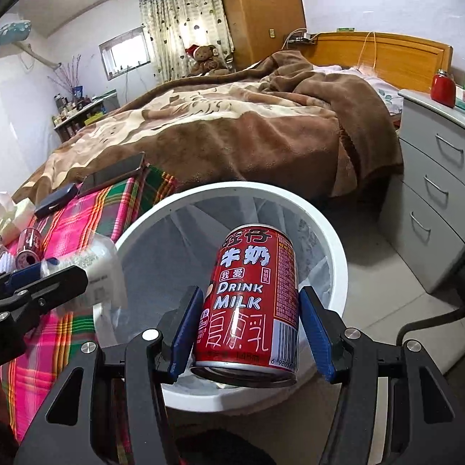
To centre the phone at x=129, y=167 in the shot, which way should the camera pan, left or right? left
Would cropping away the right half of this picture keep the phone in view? yes
